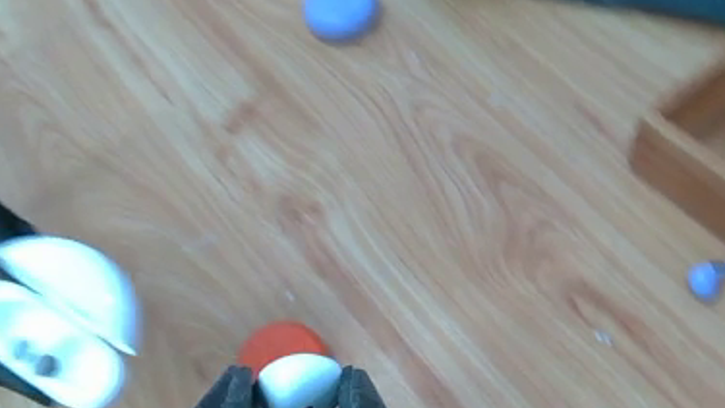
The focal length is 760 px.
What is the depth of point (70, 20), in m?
0.576
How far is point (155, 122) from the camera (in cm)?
51.0
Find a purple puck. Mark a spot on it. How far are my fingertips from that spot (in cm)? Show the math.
Where the fingertips would meet: pixel (298, 388), depth ~ 14.9 cm
Purple puck: pixel (339, 4), depth ~ 49.6 cm
Ahead = object depth - fingertip depth = 49.6 - 14.9 = 34.7 cm
Right of the fingertips ~ 1.2 cm
Down from the fingertips ~ -20.7 cm
Total distance = sqrt(ahead**2 + right**2 + down**2) = sqrt(34.7**2 + 1.2**2 + (-20.7)**2) = 40.4 cm
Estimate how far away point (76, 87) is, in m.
0.541
